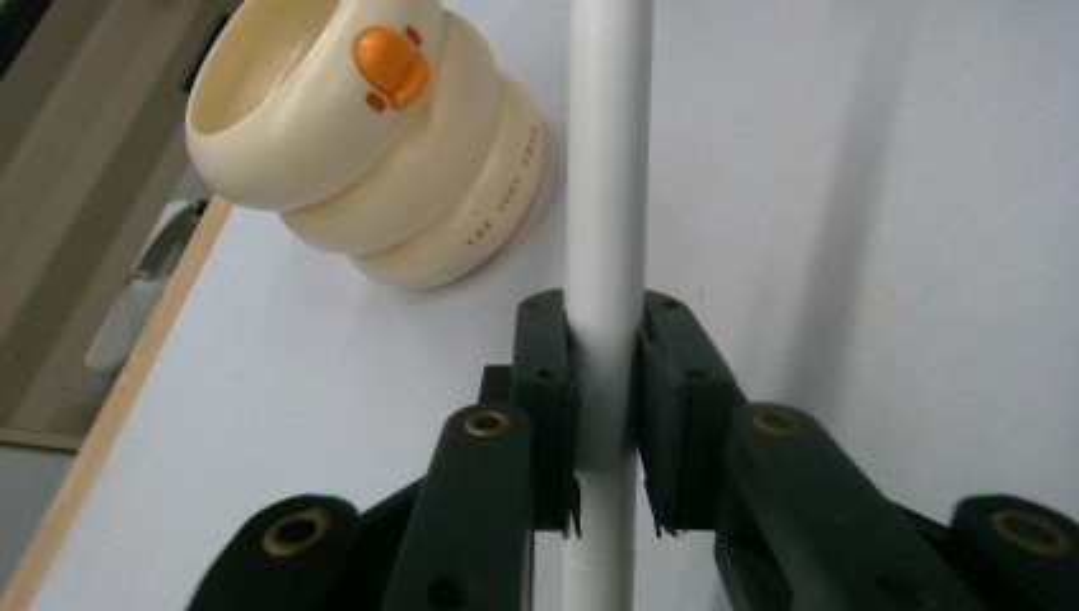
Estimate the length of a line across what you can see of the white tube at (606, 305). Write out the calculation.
True span ≈ 1.2 cm
Opposite edges: (568, 304), (641, 306)
Span in the image = √((641 - 568)² + (306 - 304)²) = 73 px
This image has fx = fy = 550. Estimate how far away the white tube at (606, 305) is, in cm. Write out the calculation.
Distance = focal length × true span / span in the image = 550 × 1.2 / 73 = 9.0 cm
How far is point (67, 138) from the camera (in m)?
1.141
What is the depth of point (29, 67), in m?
1.083
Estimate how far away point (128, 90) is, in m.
1.211
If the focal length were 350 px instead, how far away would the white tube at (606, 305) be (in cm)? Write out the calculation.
Distance = focal length × true span / span in the image = 350 × 1.2 / 73 = 5.8 cm
